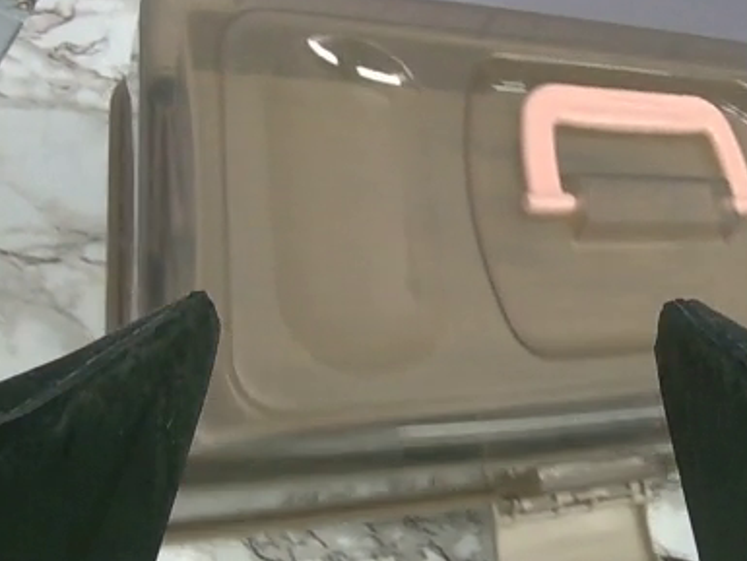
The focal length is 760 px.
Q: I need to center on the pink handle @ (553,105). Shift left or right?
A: right
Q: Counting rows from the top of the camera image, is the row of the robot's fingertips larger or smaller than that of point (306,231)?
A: larger
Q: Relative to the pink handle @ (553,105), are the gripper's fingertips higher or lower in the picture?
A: lower
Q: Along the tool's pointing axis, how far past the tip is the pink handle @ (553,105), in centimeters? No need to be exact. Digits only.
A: 16
